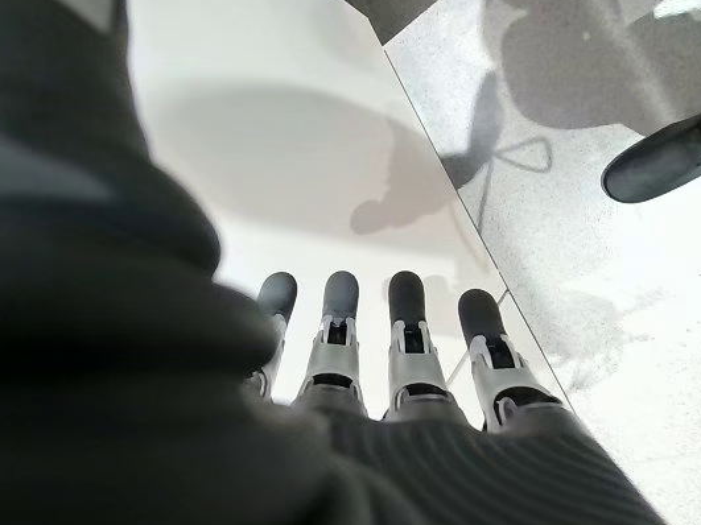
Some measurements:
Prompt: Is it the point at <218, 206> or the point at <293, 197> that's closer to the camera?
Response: point at <218, 206>

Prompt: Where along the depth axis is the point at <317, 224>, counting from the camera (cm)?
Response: 23.7

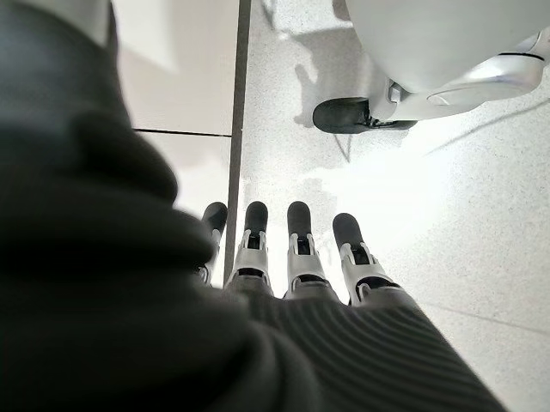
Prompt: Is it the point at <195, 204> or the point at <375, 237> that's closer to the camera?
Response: point at <195, 204>

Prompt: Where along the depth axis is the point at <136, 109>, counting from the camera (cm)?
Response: 28.9

